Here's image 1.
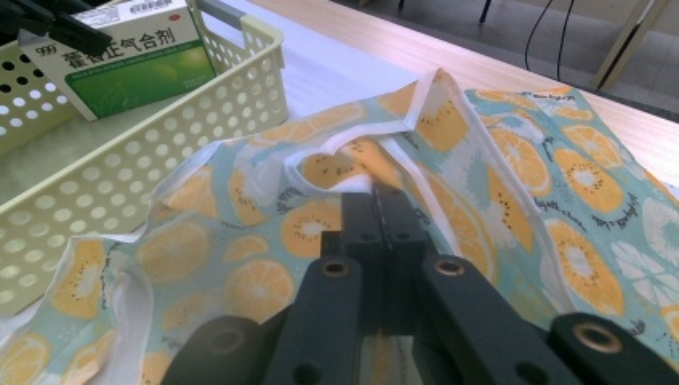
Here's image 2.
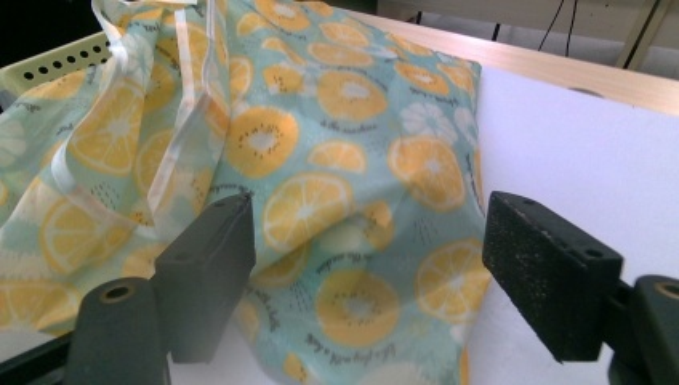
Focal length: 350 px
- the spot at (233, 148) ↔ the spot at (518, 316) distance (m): 0.195
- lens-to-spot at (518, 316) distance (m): 0.198
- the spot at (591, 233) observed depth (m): 0.231
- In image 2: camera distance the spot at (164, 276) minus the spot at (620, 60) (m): -1.131
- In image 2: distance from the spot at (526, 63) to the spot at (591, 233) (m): 0.272
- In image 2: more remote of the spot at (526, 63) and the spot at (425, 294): spot at (526, 63)
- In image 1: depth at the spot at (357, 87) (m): 0.358
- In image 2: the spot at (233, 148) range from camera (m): 0.213
